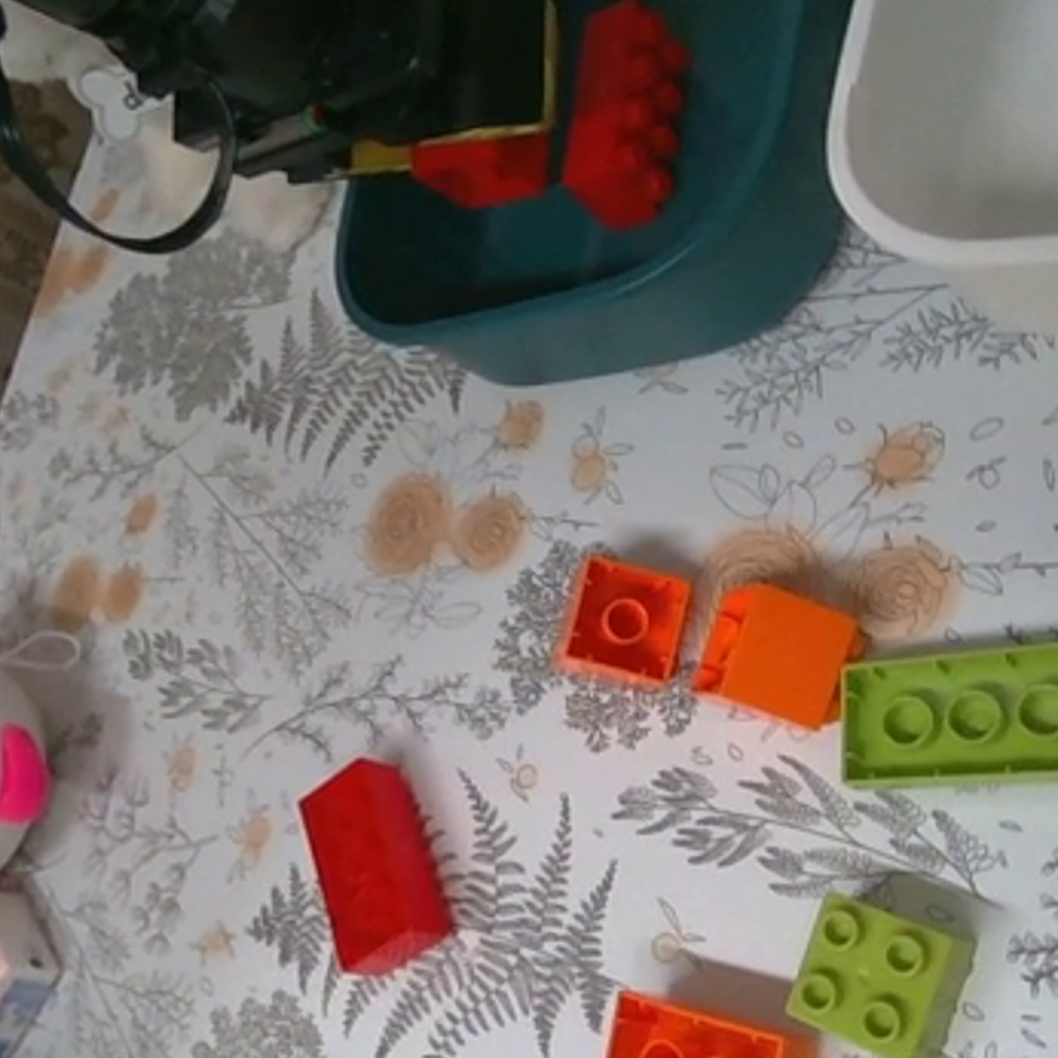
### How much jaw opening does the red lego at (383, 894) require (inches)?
Roughly 1.4 inches

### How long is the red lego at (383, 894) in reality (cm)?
Roughly 6.5 centimetres

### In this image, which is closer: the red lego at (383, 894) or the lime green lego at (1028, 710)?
The lime green lego

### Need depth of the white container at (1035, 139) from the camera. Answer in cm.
Roughly 32.0 centimetres

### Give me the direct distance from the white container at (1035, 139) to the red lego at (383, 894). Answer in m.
Roughly 0.285 metres

